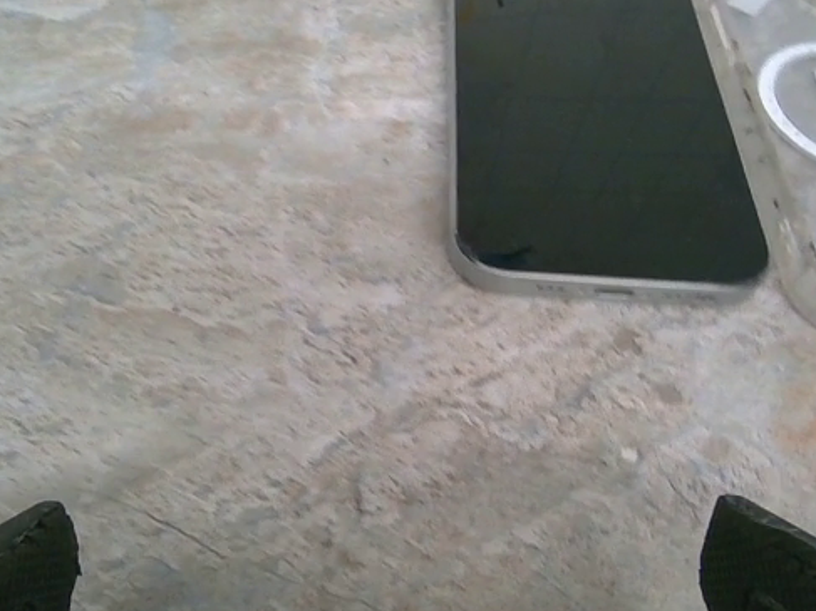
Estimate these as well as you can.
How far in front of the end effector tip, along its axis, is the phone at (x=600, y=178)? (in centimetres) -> 8.0 cm
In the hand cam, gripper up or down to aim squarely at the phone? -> Up
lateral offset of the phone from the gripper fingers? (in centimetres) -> Right 5.0 cm
